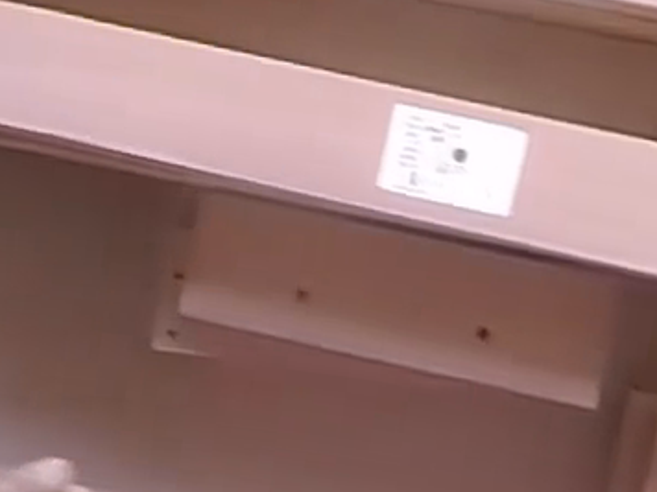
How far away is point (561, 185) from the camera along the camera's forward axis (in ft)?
1.909

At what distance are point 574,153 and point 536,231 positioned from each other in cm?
4.0

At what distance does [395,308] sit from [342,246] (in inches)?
1.67

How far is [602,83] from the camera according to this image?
2.138 ft

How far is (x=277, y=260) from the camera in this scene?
628 mm

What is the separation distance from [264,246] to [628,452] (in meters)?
0.235

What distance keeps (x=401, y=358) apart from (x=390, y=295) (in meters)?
0.033

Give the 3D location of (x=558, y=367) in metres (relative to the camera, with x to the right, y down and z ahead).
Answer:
(0.116, 0.062, 0.621)

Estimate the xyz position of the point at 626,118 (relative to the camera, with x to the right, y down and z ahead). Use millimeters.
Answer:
(153, -65, 647)

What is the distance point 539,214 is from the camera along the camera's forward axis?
0.581 m

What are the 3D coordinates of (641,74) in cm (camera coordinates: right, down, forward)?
(15.9, -8.7, 64.2)

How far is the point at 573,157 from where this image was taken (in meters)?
0.579

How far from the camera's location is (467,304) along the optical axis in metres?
0.627

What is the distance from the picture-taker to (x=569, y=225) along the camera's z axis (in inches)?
23.14

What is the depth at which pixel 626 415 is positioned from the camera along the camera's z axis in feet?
2.253

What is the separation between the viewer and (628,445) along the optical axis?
68.0 cm
